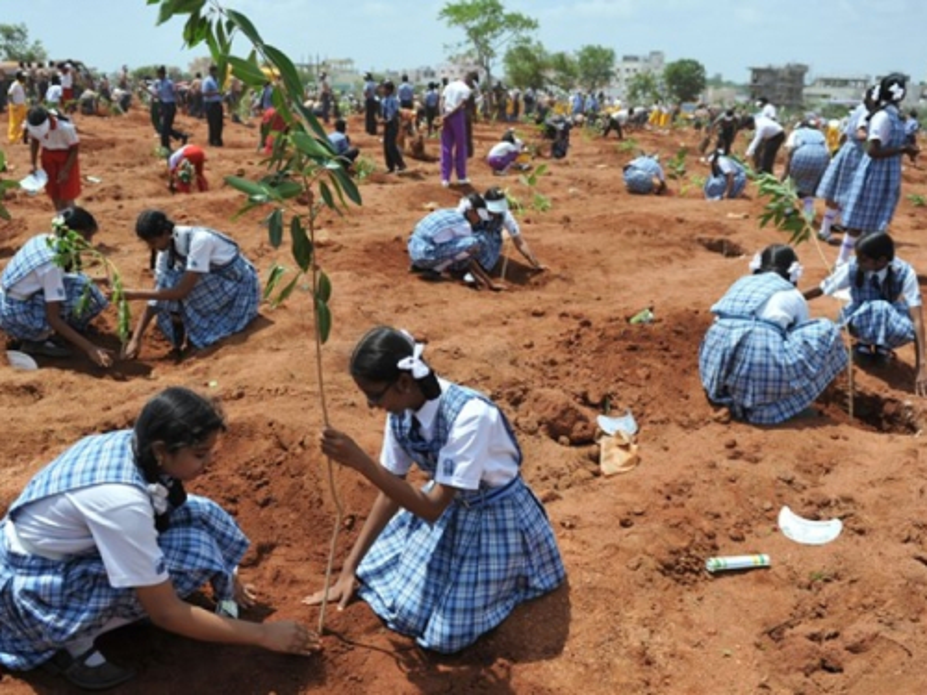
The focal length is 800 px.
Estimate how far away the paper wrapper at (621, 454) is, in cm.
386.5
